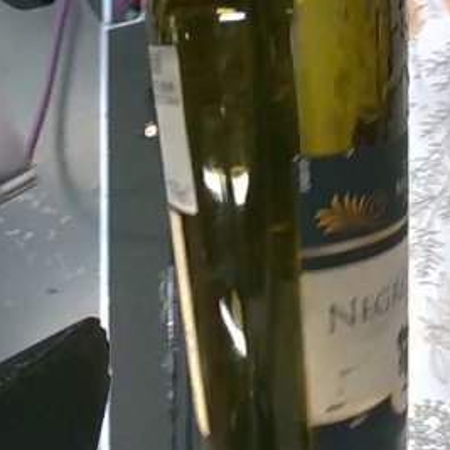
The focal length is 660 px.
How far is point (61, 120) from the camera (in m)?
0.519
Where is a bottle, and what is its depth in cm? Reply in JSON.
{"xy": [280, 78], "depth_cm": 16.4}
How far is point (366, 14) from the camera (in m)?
0.166
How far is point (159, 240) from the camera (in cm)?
47.1
